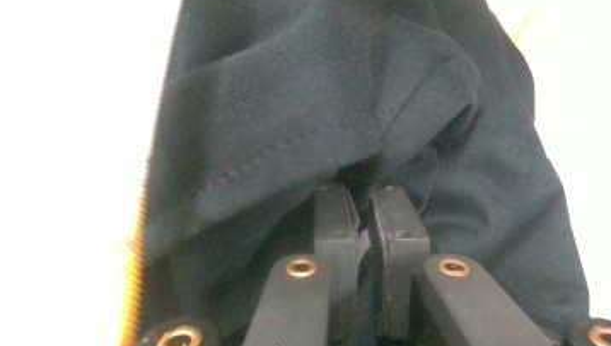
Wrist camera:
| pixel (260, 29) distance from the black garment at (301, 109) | 36 mm |
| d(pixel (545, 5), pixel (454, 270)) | 271 mm |
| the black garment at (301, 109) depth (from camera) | 101 mm |
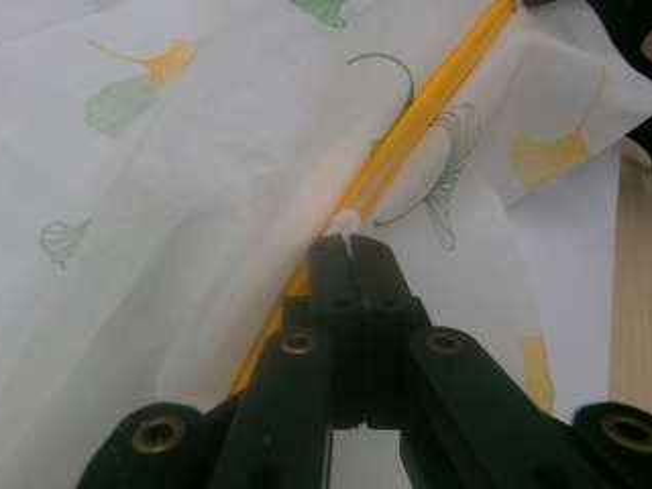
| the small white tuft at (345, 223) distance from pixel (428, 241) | 74 mm |
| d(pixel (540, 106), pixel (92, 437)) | 207 mm |
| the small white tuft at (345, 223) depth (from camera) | 127 mm |
